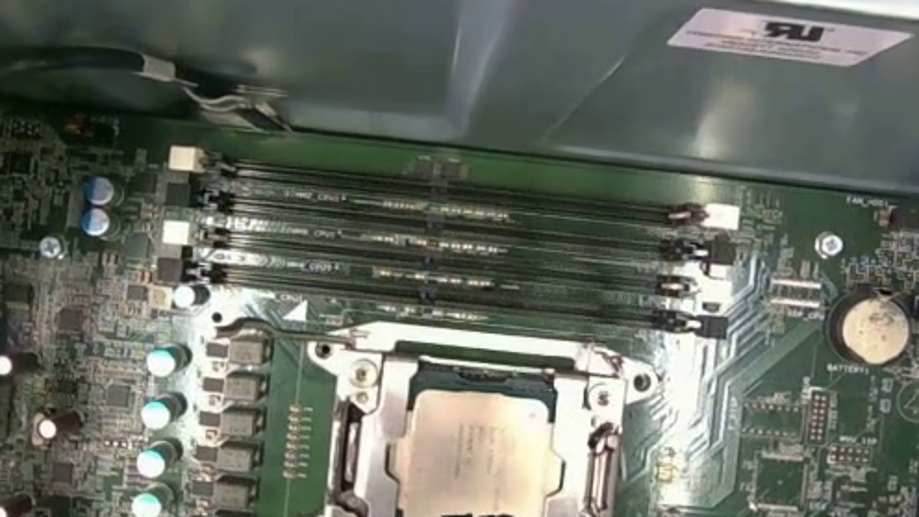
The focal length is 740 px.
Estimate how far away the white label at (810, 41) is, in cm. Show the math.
Physical size ≈ 3.0 cm
Edge pixels: (682, 26), (883, 50)
Size in pixels = √((883 - 682)² + (50 - 26)²) = 202 px
Distance from the camera = focal length × physical size / size in pixels = 740 × 3.0 / 202 = 11.0 cm
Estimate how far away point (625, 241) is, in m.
0.215
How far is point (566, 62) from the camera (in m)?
0.132
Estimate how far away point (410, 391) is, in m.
0.211
